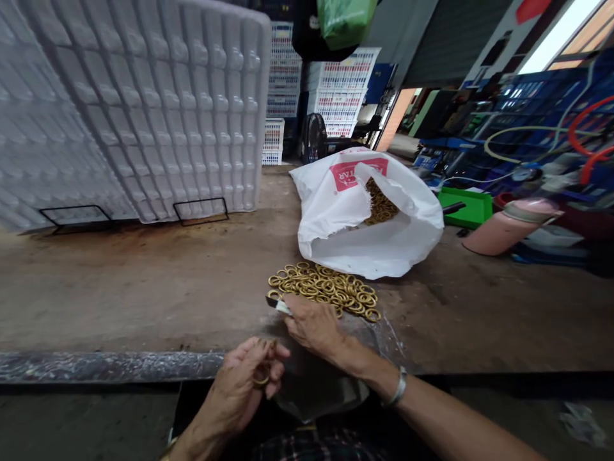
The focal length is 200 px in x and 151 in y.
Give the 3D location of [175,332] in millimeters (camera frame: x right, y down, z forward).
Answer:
(-221, 230, 300)

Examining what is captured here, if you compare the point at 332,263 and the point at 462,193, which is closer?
the point at 332,263

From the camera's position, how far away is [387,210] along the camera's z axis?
745 mm

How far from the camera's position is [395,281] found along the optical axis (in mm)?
488

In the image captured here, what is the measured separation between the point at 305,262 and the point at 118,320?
1.294 feet

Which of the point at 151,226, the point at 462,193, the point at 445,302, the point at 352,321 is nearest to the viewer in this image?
the point at 352,321

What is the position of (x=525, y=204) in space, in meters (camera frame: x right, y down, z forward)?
(0.466, -0.076, 0.537)

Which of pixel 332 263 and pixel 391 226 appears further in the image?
pixel 391 226

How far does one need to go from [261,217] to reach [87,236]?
1.712 ft

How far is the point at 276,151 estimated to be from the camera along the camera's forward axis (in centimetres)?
255.7

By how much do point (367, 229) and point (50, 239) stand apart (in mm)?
903

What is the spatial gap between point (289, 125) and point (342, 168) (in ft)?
11.756

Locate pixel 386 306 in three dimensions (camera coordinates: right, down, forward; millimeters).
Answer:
(148, 196, 425)

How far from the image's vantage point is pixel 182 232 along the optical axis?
53.3 centimetres

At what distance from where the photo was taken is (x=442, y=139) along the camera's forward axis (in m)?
0.856

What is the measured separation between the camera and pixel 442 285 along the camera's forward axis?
50.3 cm

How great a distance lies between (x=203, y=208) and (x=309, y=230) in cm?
36.0

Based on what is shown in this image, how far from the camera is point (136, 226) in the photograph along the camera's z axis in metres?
0.535

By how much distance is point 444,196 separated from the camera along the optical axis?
2.766ft

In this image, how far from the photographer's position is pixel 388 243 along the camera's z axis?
57.0 cm

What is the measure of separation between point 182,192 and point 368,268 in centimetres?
55.0

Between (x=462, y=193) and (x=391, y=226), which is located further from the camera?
(x=462, y=193)

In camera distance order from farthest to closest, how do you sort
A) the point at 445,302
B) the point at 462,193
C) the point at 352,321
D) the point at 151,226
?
the point at 462,193 > the point at 151,226 > the point at 445,302 > the point at 352,321
